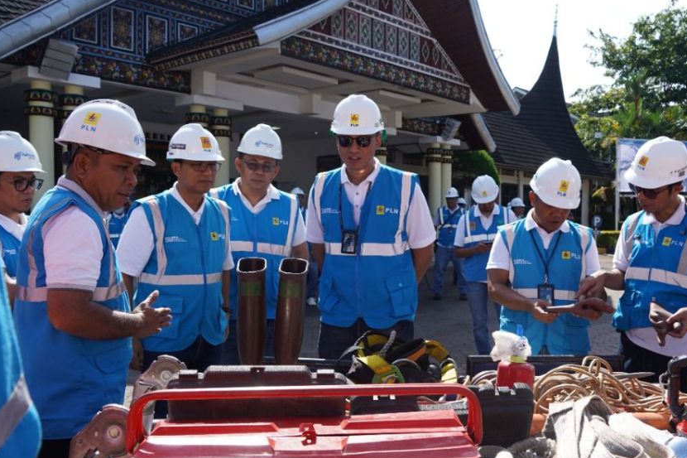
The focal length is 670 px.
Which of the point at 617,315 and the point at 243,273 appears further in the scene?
the point at 617,315

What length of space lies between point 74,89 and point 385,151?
5916 millimetres

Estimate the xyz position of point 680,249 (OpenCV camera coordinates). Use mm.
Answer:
(1766, 108, 3417)

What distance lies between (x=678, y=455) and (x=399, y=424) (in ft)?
3.46

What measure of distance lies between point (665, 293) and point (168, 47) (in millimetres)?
8635

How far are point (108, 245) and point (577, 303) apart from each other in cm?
232

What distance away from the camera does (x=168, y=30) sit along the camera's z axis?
10.9 metres

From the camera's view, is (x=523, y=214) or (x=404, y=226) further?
(x=523, y=214)

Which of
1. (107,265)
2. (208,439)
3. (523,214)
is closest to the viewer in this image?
(208,439)

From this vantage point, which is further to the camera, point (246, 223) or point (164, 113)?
point (164, 113)

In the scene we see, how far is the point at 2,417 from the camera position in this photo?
0.74 metres

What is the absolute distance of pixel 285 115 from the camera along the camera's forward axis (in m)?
13.4

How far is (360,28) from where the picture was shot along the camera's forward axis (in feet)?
37.9

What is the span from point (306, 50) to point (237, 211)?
6.27 metres

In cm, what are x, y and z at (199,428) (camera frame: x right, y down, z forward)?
(-29, 40, 136)

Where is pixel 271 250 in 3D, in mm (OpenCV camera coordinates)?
(-478, 144, 4520)

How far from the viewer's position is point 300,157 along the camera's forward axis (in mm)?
17417

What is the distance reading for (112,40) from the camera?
33.0 feet

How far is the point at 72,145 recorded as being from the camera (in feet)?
7.78

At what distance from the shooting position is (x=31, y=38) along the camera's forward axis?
28.3ft

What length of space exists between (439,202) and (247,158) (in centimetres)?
1150

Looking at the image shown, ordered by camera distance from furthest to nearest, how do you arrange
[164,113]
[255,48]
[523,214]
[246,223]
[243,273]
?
[523,214] → [164,113] → [255,48] → [246,223] → [243,273]

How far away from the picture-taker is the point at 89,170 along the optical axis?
233 centimetres
